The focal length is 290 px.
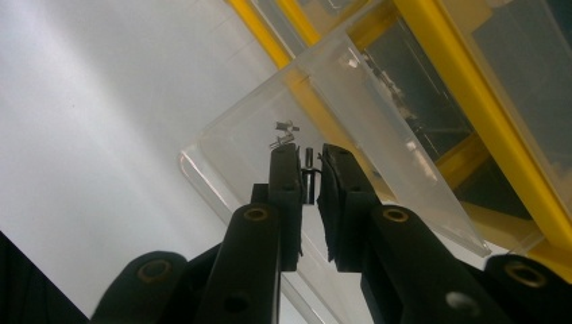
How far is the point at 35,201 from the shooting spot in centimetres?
28.0

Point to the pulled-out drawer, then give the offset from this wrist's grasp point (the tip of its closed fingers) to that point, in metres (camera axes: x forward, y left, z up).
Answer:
(324, 127), offset (0.186, -0.031, 0.044)

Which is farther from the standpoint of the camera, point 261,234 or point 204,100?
point 204,100

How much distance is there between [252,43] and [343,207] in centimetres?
25.2

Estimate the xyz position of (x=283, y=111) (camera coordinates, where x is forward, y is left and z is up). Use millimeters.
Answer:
(300, 1, 53)

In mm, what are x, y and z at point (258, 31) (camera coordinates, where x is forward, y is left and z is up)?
(268, 24, 120)

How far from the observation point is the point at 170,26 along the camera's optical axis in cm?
28.1

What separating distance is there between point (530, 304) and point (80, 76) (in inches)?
13.50

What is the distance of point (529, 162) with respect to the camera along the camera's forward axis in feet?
0.332

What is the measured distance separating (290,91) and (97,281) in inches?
10.84

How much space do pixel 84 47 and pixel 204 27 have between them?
113 mm

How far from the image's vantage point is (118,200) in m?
0.290

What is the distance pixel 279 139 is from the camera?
301 mm

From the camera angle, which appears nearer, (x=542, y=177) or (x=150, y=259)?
(x=150, y=259)

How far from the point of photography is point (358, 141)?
19.8 centimetres

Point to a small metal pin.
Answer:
[309, 177]

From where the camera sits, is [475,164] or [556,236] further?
[475,164]

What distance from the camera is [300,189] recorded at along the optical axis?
83 mm

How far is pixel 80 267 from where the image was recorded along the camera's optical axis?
292mm
